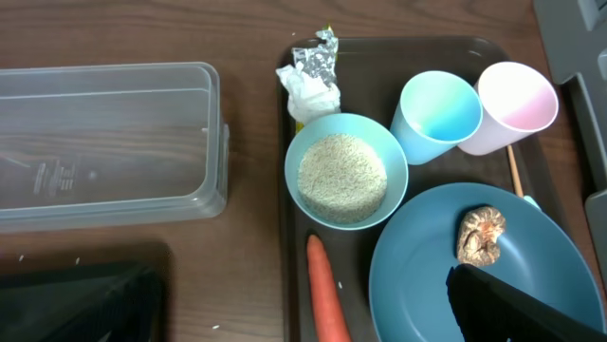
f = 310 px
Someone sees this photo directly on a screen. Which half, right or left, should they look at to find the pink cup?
right

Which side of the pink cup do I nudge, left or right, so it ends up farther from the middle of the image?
left

